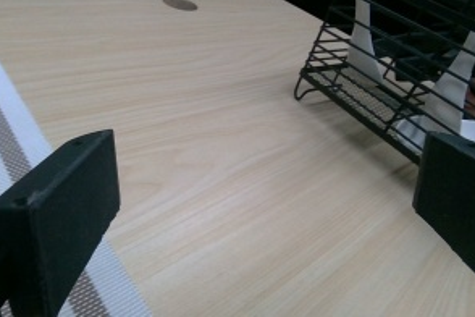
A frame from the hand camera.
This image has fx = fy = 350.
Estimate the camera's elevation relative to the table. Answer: The camera is 16.0 centimetres above the table.
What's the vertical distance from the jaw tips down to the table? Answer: The tool tip's height over the table is 9.4 centimetres.
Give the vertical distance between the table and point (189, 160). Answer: Measured up from the table, point (189, 160) is at 0.0 centimetres.
